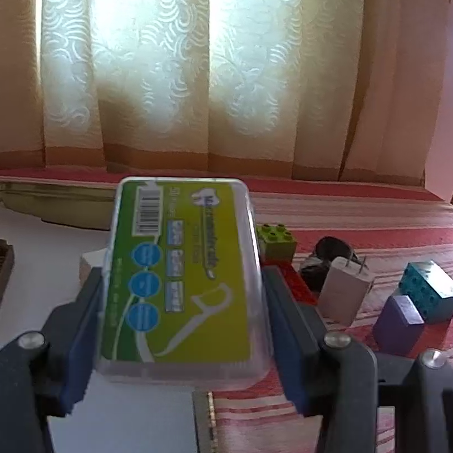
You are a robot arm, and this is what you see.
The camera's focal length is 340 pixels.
the yellow-green label vs the gold tin tray nearer: the yellow-green label
the blue toy brick at pixel (436, 295) depth from viewpoint: 230mm
d(the blue toy brick at pixel (436, 295), the gold tin tray at pixel (62, 205)): 371mm
the yellow-green label grip opening: 42mm
real distance the purple block at pixel (399, 326) to the yellow-green label at pixel (176, 293): 196mm
